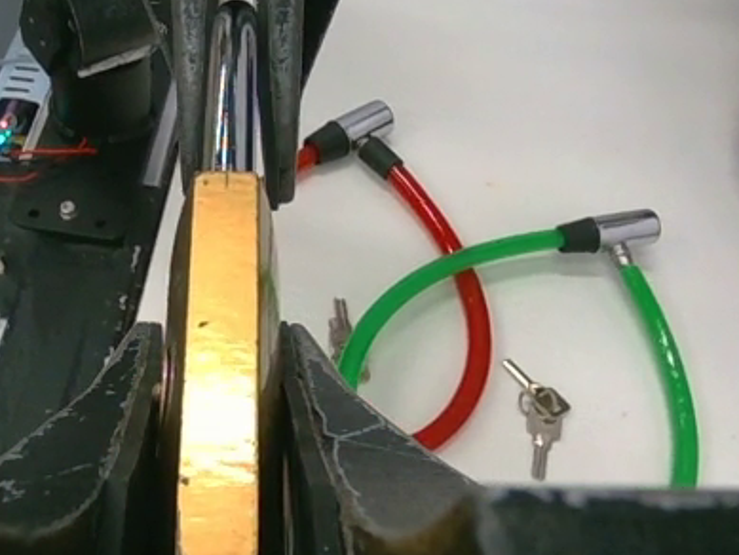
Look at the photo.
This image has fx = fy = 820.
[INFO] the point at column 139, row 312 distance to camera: 445 mm
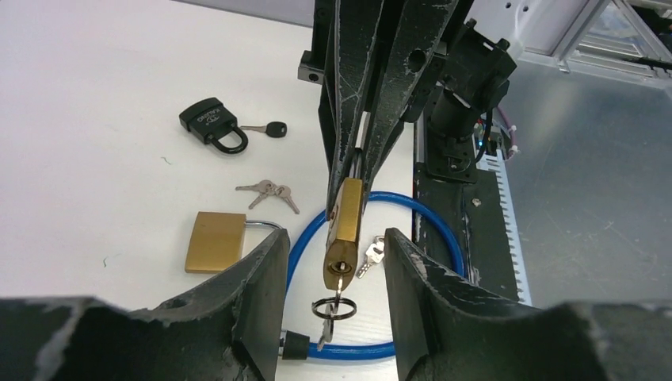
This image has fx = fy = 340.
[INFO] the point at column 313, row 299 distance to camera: 339 mm
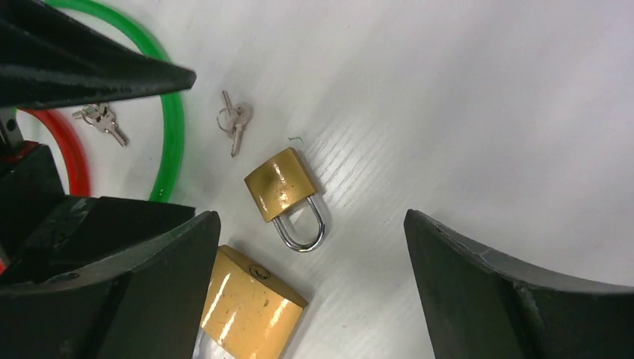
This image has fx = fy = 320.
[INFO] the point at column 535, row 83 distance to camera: 156 mm
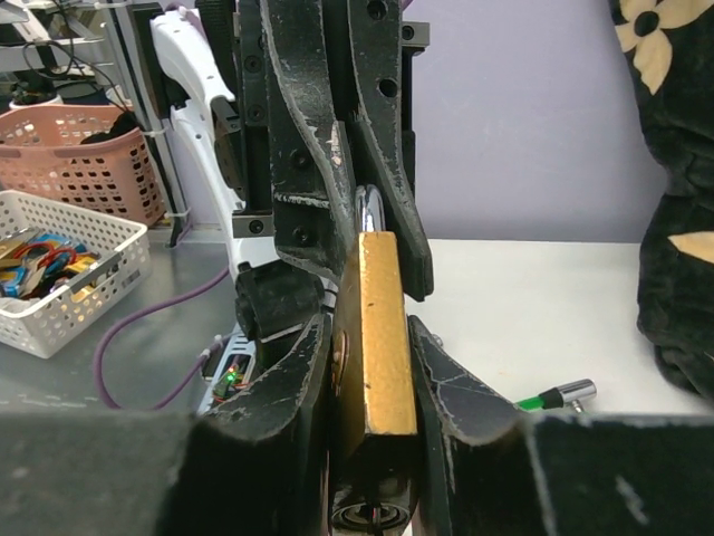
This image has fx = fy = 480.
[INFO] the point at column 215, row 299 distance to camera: 692 mm
